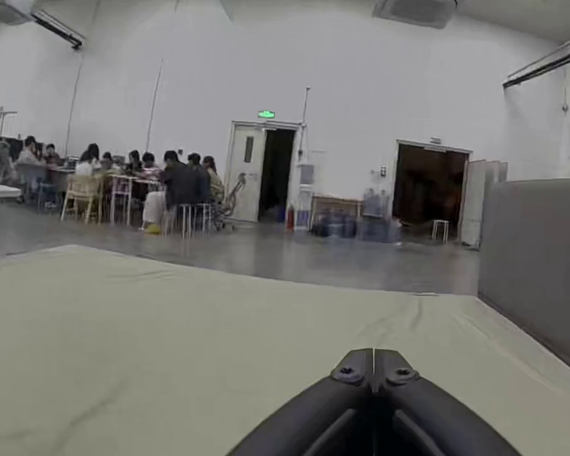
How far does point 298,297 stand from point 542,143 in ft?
26.581

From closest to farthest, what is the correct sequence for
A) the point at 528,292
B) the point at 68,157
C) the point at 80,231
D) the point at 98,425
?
the point at 98,425, the point at 528,292, the point at 80,231, the point at 68,157

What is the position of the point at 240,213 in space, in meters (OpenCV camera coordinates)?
(-0.950, -0.299, 7.518)

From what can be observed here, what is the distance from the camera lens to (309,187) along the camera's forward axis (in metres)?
7.075

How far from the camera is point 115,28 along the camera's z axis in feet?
24.216

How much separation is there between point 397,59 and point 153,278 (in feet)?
23.557

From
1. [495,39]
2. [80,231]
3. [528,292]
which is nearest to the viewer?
[528,292]

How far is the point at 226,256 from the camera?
4.226 metres

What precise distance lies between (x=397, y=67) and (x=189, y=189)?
4.967m

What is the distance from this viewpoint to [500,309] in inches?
43.71

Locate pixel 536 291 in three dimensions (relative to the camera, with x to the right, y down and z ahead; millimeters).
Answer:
(742, 212, 866)

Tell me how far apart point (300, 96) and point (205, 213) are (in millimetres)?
3217

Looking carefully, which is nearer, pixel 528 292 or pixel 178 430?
pixel 178 430

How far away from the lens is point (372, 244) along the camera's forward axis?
6.212m

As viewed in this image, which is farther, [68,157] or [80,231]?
[68,157]

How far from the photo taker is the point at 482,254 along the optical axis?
1314 mm

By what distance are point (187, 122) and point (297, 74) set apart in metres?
2.579

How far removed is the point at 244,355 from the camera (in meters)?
0.805

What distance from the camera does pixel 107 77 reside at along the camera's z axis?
751.4 centimetres

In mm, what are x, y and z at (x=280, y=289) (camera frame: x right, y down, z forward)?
(-20, 237, 1358)

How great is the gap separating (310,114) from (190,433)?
711.4 cm

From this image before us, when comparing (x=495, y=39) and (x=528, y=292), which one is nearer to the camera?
(x=528, y=292)

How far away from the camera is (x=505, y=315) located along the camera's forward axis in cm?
105.9
